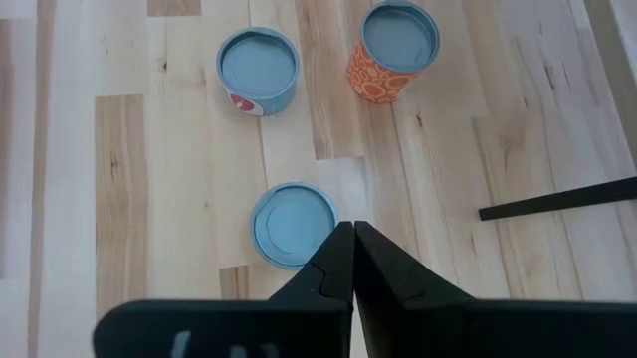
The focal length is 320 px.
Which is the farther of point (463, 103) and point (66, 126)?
point (463, 103)

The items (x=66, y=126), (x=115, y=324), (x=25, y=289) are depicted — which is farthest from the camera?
(x=66, y=126)

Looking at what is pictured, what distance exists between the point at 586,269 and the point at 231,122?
346 mm

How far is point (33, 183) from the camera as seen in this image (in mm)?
249

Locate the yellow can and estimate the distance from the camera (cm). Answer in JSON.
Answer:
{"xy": [294, 224], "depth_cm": 24.4}

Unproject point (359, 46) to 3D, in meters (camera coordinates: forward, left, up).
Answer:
(0.253, -0.029, 0.107)

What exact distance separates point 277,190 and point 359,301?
0.158m

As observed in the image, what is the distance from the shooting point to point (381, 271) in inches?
2.78

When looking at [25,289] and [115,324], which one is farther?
[25,289]

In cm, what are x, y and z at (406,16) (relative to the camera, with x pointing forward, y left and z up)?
(26.1, -6.8, 13.5)

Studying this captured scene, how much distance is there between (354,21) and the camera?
316 millimetres

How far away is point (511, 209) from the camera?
26.3 cm

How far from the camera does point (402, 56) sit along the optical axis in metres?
0.256

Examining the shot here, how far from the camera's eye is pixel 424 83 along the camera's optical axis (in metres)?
0.312

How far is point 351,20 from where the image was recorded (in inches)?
12.44

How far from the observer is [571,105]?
32.8 cm

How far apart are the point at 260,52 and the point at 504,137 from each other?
9.44 inches

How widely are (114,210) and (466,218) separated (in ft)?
0.966
